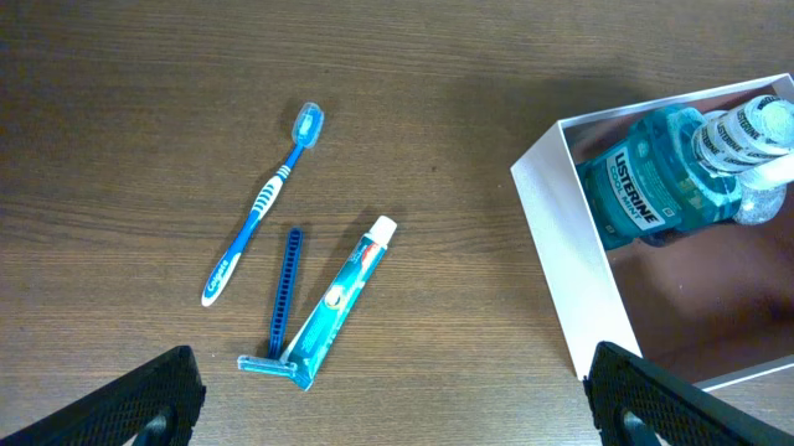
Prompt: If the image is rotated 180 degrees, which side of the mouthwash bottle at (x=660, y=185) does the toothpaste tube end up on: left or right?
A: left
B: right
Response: B: right

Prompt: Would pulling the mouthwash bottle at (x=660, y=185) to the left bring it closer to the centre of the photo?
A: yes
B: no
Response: A: yes

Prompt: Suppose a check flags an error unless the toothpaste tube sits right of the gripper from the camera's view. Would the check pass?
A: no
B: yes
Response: A: no

